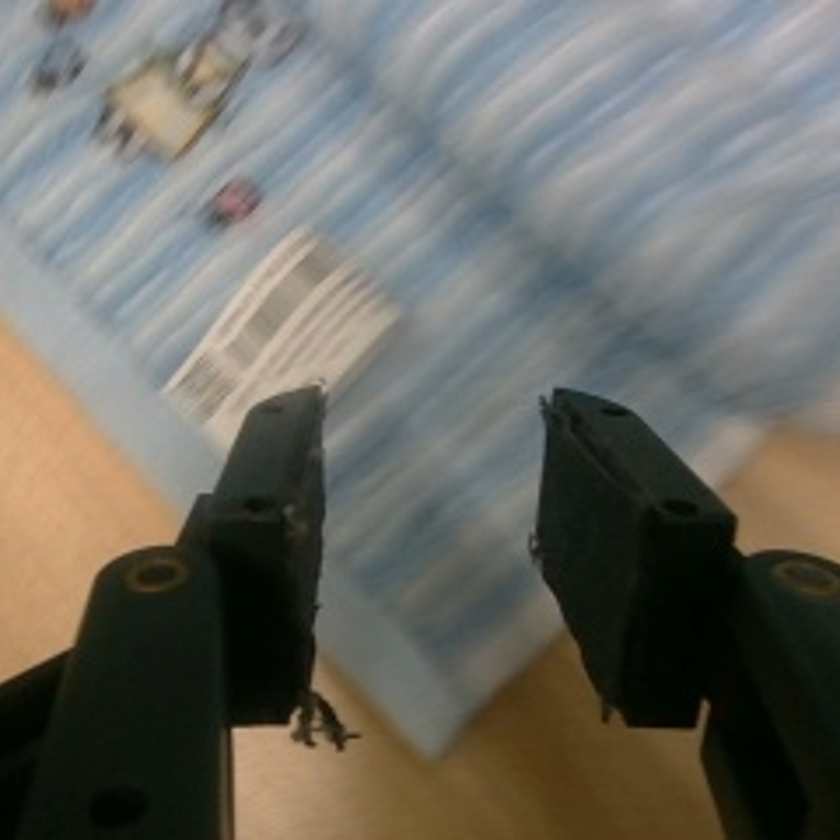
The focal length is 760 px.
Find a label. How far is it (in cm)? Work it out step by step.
Position in the image: (288, 334)
Edges: (202, 425), (356, 271)
Size in pixels = sqrt((356 - 202)^2 + (425 - 271)^2) = 218 px
Real size: about 4.3 cm
Depth = focal length * real size / size in pixels = 760 * 4.3 / 218 = 15.0 cm
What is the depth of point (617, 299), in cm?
14.9
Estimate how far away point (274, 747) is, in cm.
13.4
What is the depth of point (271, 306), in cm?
15.2
